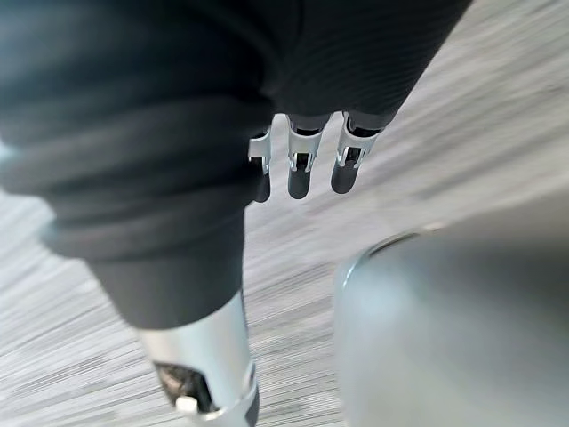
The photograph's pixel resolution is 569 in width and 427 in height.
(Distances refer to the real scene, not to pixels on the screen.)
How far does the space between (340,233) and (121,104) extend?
593 mm

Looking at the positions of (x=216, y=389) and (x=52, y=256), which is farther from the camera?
(x=52, y=256)

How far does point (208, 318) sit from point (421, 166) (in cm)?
60.3

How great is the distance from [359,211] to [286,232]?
18.0 centimetres

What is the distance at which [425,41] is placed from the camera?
0.067 meters

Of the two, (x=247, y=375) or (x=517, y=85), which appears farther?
(x=517, y=85)

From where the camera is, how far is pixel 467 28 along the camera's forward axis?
560 mm

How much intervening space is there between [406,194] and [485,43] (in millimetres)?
349

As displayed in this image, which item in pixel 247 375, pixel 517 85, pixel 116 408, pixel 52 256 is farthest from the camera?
pixel 52 256

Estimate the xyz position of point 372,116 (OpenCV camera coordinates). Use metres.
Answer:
(0.035, -0.041, 0.100)

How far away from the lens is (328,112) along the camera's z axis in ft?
0.286

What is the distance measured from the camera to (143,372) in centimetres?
80.4

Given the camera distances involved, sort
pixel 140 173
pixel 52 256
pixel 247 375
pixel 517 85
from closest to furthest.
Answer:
1. pixel 140 173
2. pixel 247 375
3. pixel 517 85
4. pixel 52 256

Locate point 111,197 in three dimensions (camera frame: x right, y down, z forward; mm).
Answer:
(-30, -5, 48)

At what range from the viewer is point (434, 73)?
22.47 inches

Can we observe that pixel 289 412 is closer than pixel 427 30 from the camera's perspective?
No

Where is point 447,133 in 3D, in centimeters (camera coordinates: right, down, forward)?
(34.6, -18.5, 54.6)

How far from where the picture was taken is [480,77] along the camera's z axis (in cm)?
53.7

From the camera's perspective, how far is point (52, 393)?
0.996m

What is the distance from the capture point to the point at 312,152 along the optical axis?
0.160 metres

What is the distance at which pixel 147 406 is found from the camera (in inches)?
30.64

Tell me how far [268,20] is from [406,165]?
1.965ft

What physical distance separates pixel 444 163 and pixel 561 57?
287 millimetres
